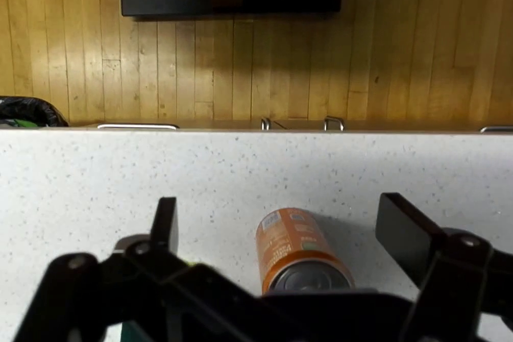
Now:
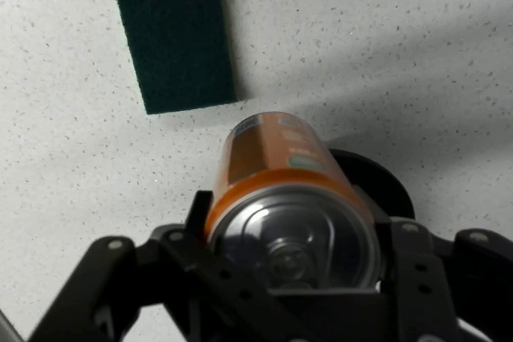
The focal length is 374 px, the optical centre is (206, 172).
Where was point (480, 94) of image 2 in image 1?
out of view
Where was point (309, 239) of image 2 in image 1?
moved
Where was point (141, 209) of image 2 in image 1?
out of view
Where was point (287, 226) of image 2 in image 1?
moved
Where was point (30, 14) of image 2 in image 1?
[32, 265]
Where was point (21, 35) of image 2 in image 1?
[18, 275]
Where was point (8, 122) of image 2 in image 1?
out of view
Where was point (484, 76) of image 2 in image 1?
out of view
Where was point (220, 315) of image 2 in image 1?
on the gripper
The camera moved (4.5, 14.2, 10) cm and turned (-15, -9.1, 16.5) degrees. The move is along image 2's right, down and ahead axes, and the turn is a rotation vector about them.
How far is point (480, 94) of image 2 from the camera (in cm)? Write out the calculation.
Match in image 1: out of view, so can't triangulate
Depth by eye ≈ 26.3 cm
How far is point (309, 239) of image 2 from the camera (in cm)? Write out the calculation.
Match in image 1: it moved, so can't triangulate
Depth by eye ≈ 12.6 cm
